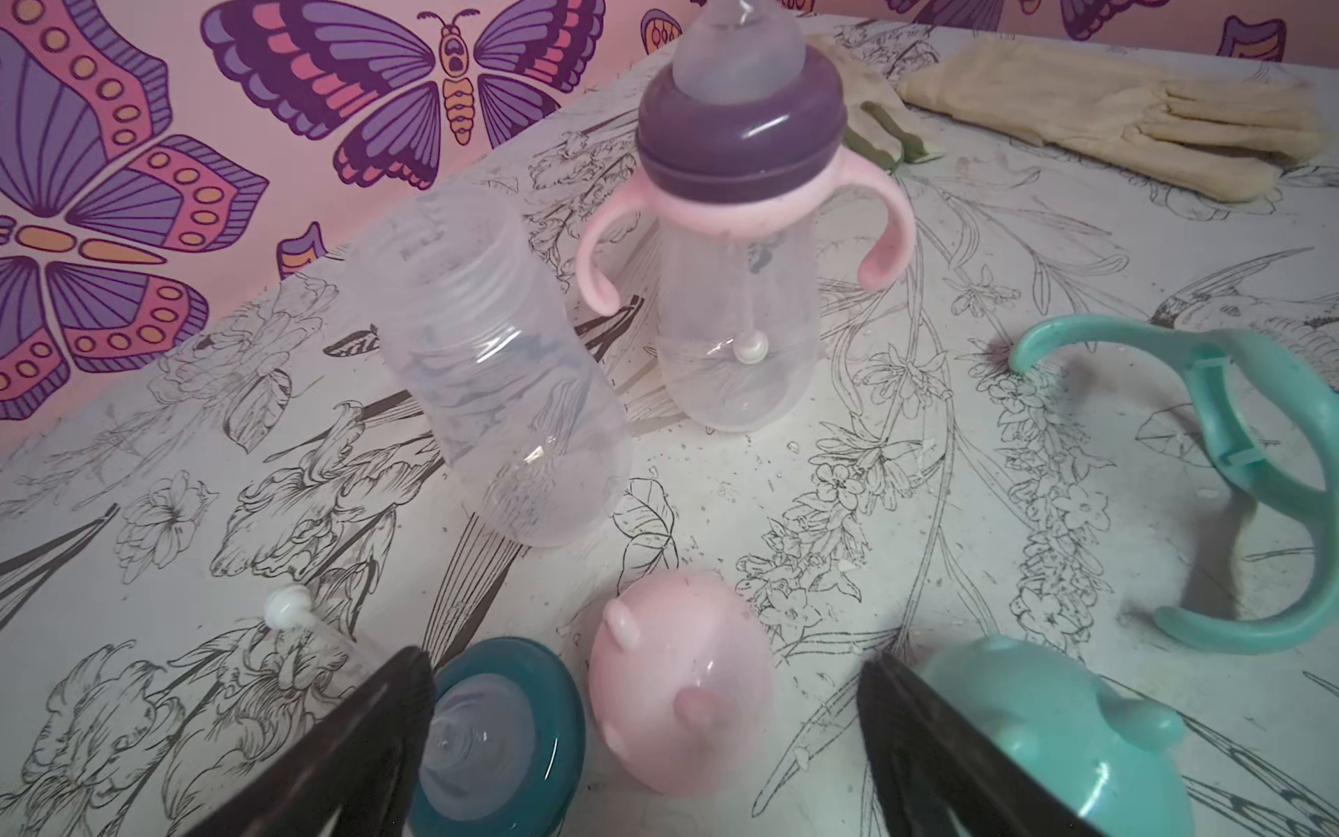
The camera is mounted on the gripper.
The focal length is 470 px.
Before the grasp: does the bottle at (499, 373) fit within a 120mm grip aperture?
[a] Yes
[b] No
a
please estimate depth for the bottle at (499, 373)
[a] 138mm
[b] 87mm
a
